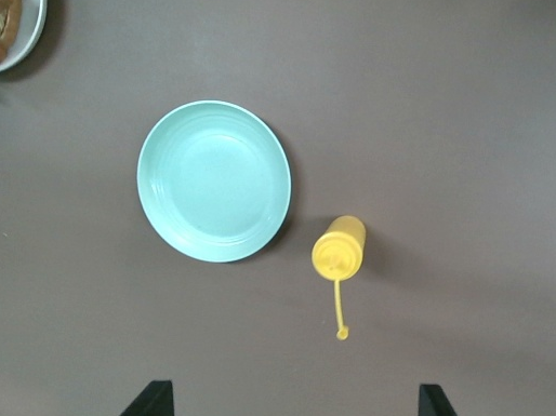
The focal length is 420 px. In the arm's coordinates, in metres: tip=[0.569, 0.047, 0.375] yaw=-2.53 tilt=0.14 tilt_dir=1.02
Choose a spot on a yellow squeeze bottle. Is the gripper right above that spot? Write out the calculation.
Yellow squeeze bottle: at (339, 249)
Where the gripper would land: (345, 261)
Error right in the picture ≈ -0.006 m
Error up in the picture ≈ 0.013 m
Picture right, in the arm's axes = (cos(yaw), sin(yaw)) = (cos(-2.53), sin(-2.53)) = (-0.819, -0.574)
Picture up, in the arm's axes = (-sin(yaw), cos(yaw)) = (0.574, -0.819)
Move = error right × picture right + error up × picture up = -0.006 × (-0.819, -0.574) + 0.013 × (0.574, -0.819) = (0.012, -0.007) m
Target = tip + move = (0.569, 0.047) + (0.012, -0.007) = (0.581, 0.040) m
Distance to move = √(0.012² + (-0.007)²) = 0.014 m
Lined up (within 0.02 m)? 0.014 < 0.02, so yes
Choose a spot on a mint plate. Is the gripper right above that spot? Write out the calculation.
Mint plate: at (213, 180)
Where the gripper would land: (345, 261)
Error right in the picture ≈ -0.179 m
Error up in the picture ≈ 0.072 m
Picture right, in the arm's axes = (cos(yaw), sin(yaw)) = (cos(-2.53), sin(-2.53)) = (-0.819, -0.574)
Picture up, in the arm's axes = (-sin(yaw), cos(yaw)) = (0.574, -0.819)
Move = error right × picture right + error up × picture up = -0.179 × (-0.819, -0.574) + 0.072 × (0.574, -0.819) = (0.188, 0.044) m
Target = tip + move = (0.569, 0.047) + (0.188, 0.044) = (0.757, 0.091) m
Distance to move = √(0.188² + 0.044²) = 0.193 m
Lined up (within 0.02 m)? 0.193 ≥ 0.02, so no
